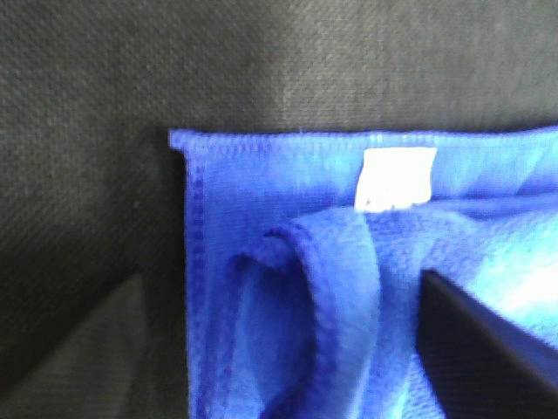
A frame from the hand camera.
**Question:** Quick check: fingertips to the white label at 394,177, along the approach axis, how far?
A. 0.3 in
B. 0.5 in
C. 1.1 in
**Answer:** C

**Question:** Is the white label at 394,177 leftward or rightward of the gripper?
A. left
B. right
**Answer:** B

